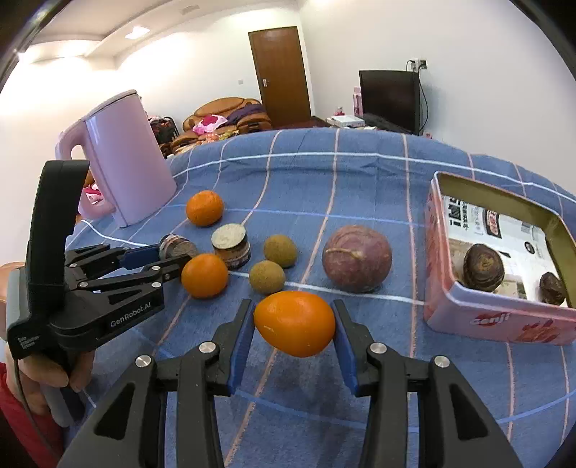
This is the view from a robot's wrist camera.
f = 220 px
Depth order question: does the purple passion fruit located at (356, 264) come after the surface at (278, 188) going away from the camera?
no
How far is the pink kettle located at (124, 158) from me, looking through this camera?
248 mm
Say whether the surface at (217, 227) sits closer to the lens than the surface at (231, 78) does.
yes
Check whether the distance from the camera to the surface at (235, 82) exceeds 6000 mm.
no
